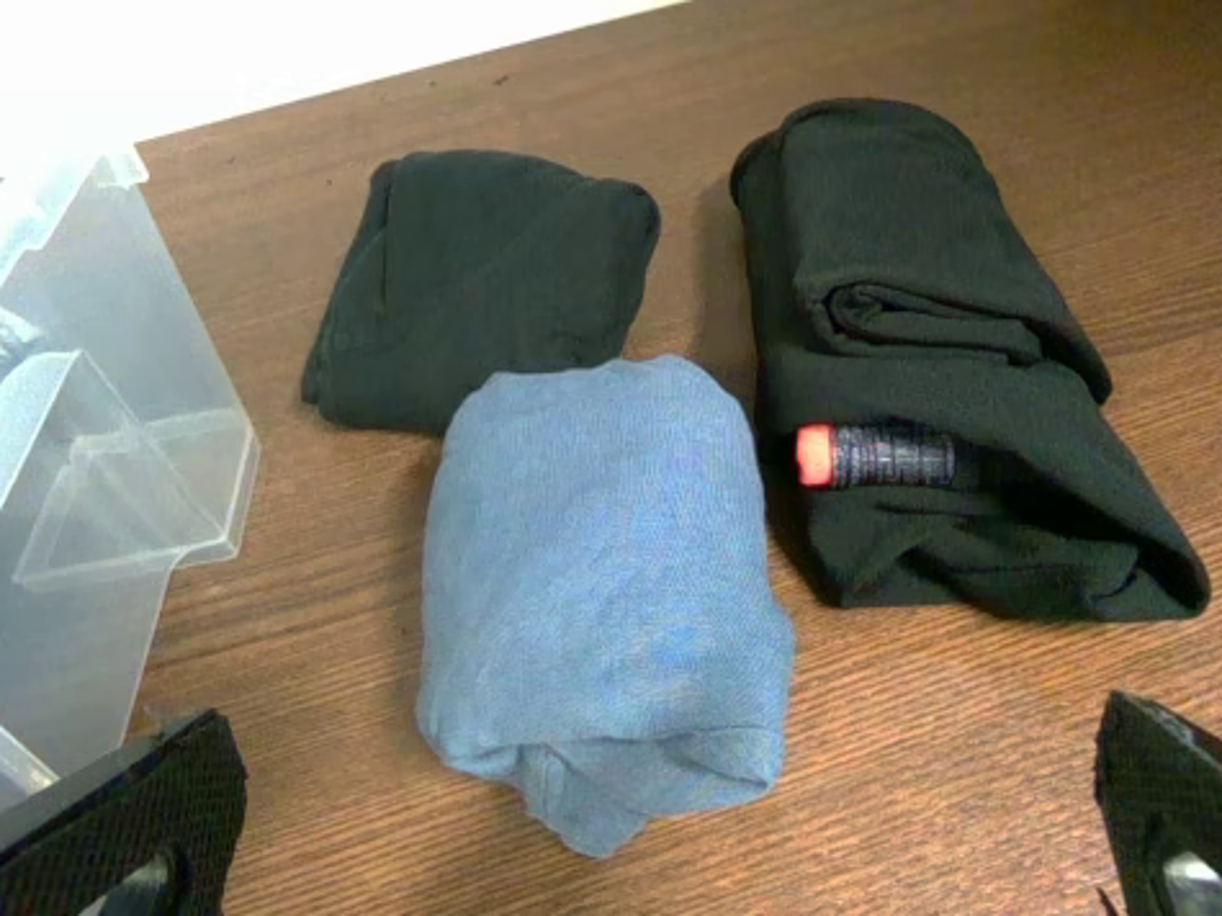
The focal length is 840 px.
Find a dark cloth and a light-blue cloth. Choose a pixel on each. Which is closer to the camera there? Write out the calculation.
Dark cloth: pixel (914, 325), depth ≈ 25.9 cm
Light-blue cloth: pixel (605, 662), depth ≈ 18.3 cm
Depths: 18.3 < 25.9
Closer: light-blue cloth
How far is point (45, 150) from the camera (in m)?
0.210
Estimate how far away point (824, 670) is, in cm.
24.0
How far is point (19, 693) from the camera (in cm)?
19.6
